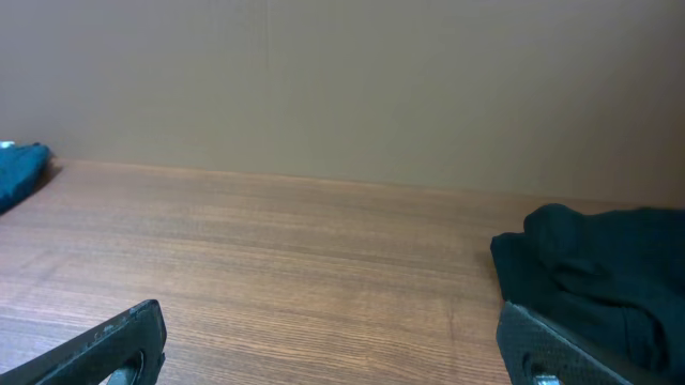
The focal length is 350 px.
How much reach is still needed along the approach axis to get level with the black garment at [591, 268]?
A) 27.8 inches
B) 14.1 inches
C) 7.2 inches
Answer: C
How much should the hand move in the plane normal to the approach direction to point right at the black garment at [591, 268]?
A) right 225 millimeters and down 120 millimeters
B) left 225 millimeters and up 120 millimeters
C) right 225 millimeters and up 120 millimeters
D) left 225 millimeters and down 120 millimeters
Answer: A
